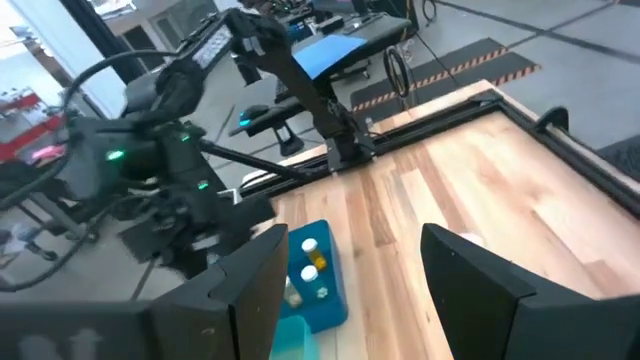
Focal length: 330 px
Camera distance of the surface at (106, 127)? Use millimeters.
About 306 millimeters
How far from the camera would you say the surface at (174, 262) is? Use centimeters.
About 36.8 centimeters
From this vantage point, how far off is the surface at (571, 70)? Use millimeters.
About 2387 millimeters
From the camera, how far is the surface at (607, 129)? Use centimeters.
About 178.9 centimeters
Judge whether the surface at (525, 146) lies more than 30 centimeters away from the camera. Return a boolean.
True
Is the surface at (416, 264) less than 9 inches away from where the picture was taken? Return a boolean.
False
